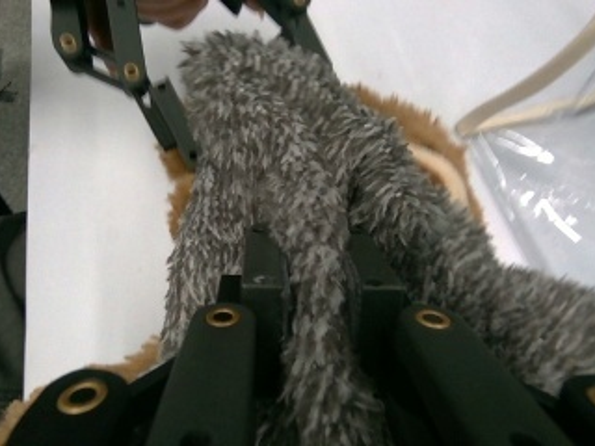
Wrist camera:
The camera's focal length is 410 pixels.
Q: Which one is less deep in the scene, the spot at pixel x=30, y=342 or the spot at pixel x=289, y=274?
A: the spot at pixel x=289, y=274
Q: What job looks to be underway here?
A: Black grippers seem to be handling a fuzzy grey item on a white table.
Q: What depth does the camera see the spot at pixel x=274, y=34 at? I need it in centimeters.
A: ~31.5 cm
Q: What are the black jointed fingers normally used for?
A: Grasping and holding things
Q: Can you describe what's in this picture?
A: Black gripper fingers with brass-coloured fittings are around a fluffy grey item, with brown fuzzy material beneath it and clear plastic off to the right on a white surface.
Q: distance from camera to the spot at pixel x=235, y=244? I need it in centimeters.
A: ~9.6 cm
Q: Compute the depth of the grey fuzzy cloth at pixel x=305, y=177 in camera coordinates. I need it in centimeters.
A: ~9.5 cm
